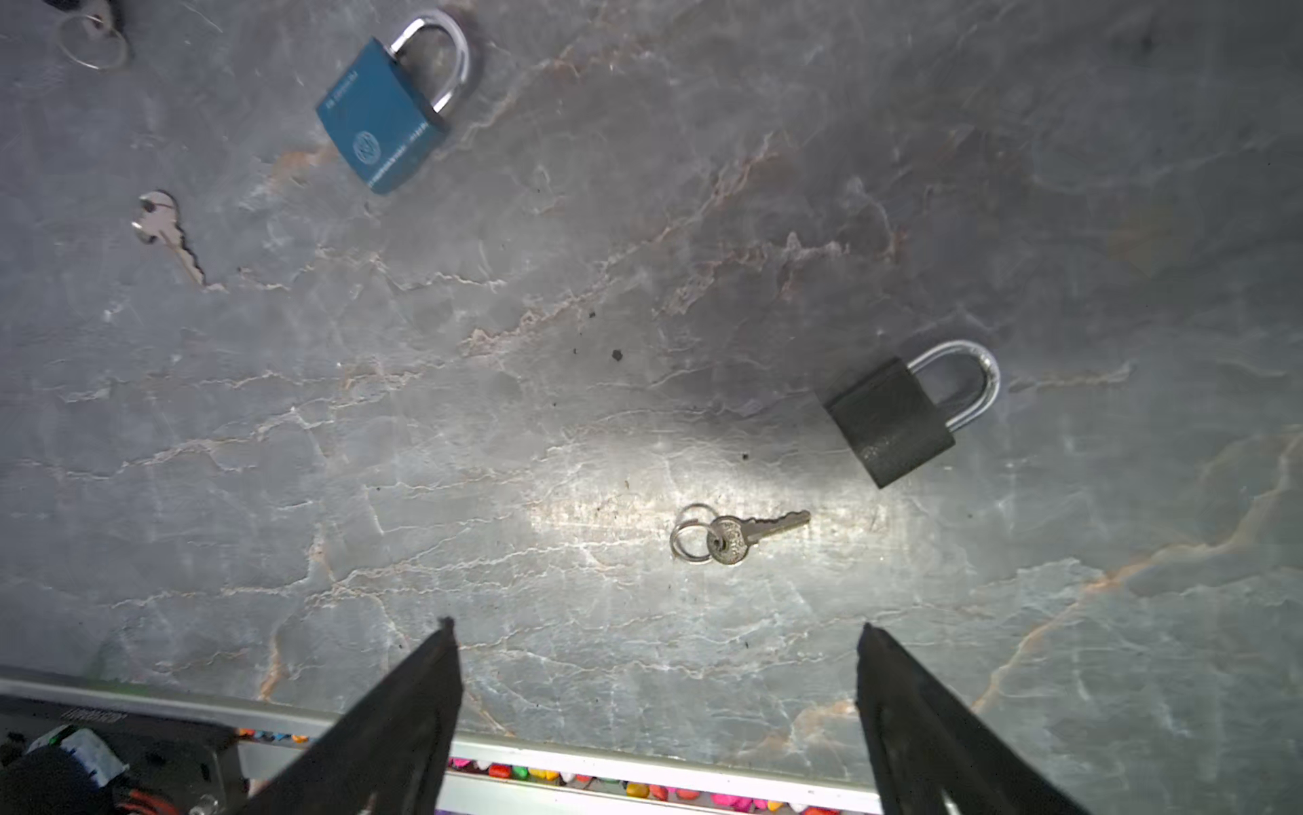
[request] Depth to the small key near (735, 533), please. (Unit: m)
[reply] Roughly 0.175m from the viewpoint.
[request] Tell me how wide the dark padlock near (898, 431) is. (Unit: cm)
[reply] Best guess: 3.2cm.
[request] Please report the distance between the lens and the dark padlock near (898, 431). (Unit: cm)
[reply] Its depth is about 14.9cm.
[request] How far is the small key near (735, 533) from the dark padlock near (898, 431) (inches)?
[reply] It's about 2.6in.
